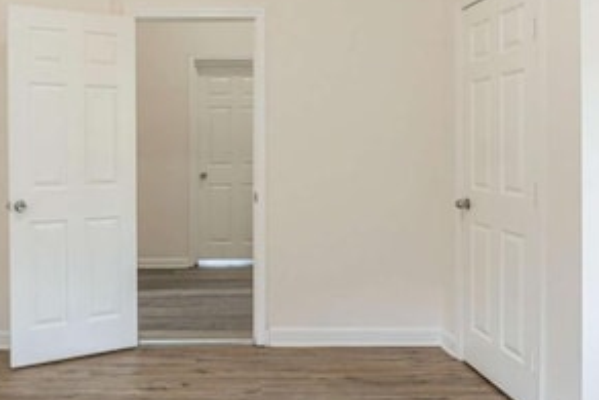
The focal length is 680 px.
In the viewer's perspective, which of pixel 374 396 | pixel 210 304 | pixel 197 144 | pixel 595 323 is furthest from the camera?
pixel 197 144

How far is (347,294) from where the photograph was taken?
13.8 ft

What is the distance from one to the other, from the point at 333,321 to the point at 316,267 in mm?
332

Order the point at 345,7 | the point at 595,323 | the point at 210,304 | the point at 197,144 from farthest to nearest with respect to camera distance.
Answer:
the point at 197,144, the point at 210,304, the point at 345,7, the point at 595,323

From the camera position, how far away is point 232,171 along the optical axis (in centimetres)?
678

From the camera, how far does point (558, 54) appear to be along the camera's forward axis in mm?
2866

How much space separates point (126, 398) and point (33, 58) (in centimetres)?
182

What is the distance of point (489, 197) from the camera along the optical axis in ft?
11.8

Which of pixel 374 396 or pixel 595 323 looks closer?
pixel 595 323

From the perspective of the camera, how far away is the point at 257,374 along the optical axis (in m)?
3.64

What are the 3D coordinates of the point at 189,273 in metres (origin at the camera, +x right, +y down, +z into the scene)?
(-1.03, 0.68, 6.29)

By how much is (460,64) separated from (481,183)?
69 cm

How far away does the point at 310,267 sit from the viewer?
4.17 metres

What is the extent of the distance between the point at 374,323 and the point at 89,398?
1.77 m

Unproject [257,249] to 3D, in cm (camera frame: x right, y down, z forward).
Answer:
(-27, 29, 413)

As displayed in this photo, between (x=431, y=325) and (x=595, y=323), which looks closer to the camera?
(x=595, y=323)

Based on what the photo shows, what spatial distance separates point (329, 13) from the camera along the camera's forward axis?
4051mm

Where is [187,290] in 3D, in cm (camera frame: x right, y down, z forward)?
(-93, 73, 557)

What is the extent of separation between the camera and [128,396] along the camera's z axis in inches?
128

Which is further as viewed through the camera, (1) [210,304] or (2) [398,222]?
(1) [210,304]

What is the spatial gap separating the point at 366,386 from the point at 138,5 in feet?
8.00

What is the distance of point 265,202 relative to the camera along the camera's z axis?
4083mm

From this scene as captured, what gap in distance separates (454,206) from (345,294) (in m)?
0.81
